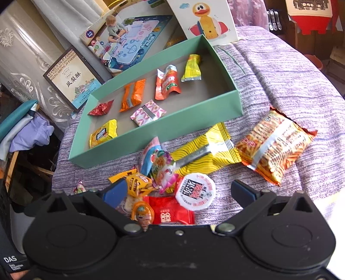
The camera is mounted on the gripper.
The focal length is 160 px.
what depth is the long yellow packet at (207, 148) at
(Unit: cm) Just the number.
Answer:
20.6
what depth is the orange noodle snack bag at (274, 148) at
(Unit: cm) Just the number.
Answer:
16.5
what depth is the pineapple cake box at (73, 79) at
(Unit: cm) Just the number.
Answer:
48.0
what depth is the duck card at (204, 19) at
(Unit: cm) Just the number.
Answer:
31.4
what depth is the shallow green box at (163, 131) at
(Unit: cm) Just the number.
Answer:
25.8
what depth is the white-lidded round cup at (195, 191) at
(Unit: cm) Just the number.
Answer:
19.1
